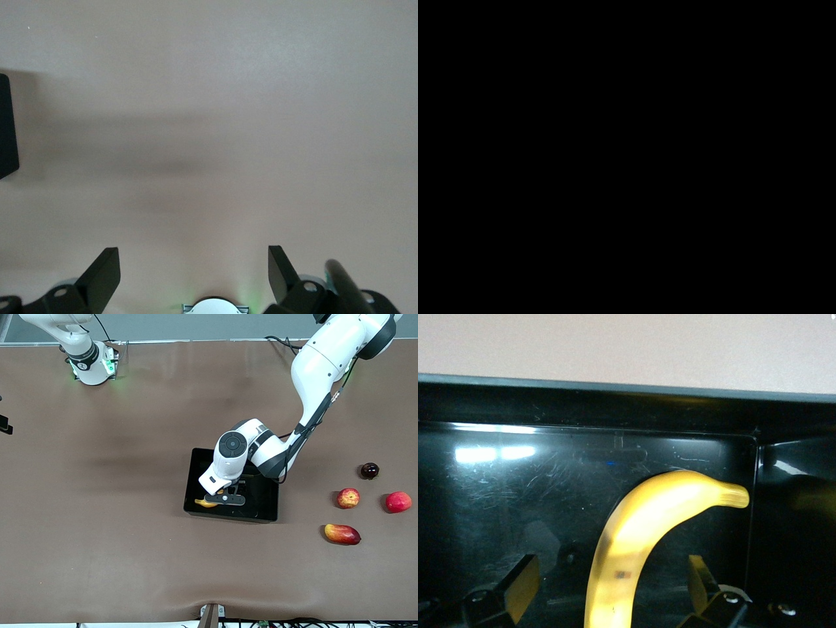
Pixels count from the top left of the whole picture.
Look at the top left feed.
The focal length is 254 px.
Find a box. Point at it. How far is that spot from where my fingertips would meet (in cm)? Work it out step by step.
Where the fingertips would meet: at (194, 250), depth ≈ 16.4 cm
Box: at (5, 127), depth ≈ 55.3 cm
Forward = object depth - fingertip depth = 55.3 - 16.4 = 38.9 cm
Right of the fingertips ≈ -44.3 cm
Down from the fingertips ≈ -12.6 cm
Distance = √(forward² + right² + down²) = √(38.9² + (-44.3)² + (-12.6)²) = 60.3 cm
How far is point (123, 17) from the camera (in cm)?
51.0
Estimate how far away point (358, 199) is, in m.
0.599
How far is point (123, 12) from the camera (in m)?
0.507
